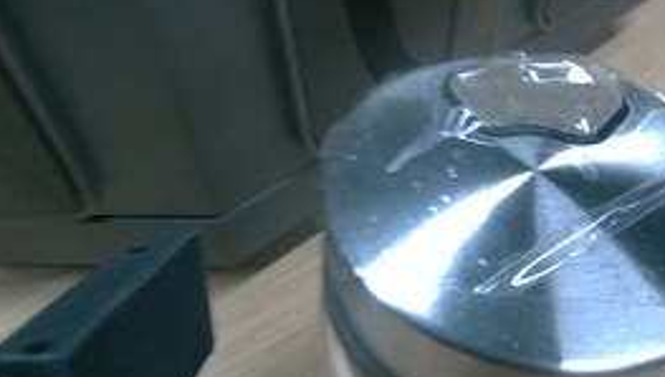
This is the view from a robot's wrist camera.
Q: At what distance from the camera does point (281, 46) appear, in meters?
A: 0.136 m or so.
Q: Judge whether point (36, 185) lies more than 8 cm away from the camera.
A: Yes
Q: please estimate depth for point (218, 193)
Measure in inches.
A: Approximately 5.9 in.
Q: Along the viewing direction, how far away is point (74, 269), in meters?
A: About 0.188 m from the camera.
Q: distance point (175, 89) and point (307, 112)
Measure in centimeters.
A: That's roughly 3.7 cm.
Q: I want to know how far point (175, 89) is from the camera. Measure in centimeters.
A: I'd estimate 12.6 cm.
